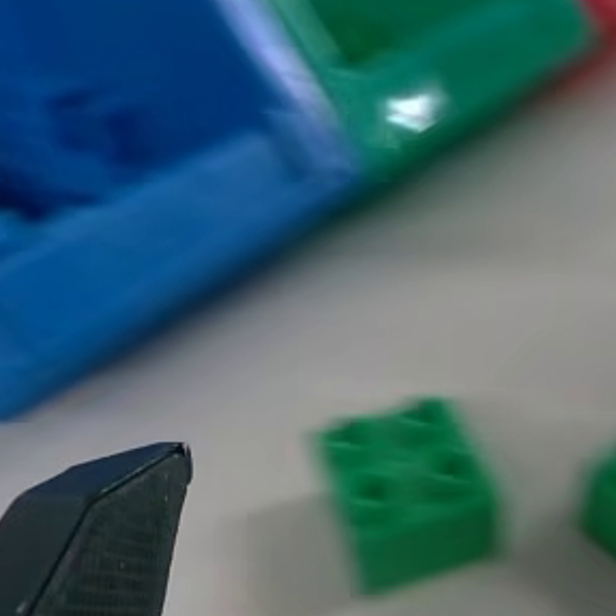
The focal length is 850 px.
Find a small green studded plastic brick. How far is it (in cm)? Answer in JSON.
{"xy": [415, 499], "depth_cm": 16.4}
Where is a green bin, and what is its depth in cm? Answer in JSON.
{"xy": [441, 41], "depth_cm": 25.2}
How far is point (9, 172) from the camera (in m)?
0.27
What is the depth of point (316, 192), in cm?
22.4
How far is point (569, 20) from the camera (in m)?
0.28
